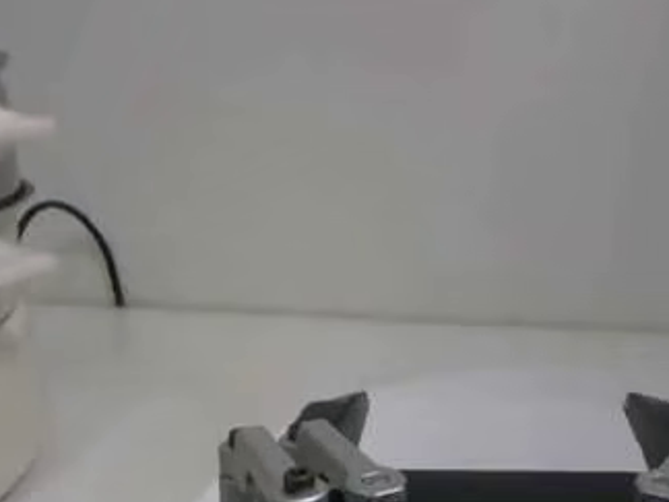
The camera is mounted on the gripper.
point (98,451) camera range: 42.3 cm.
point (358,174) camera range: 57.5 cm.
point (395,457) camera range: 36.0 cm.
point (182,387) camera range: 50.0 cm.
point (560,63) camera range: 50.2 cm.
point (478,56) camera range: 52.0 cm.
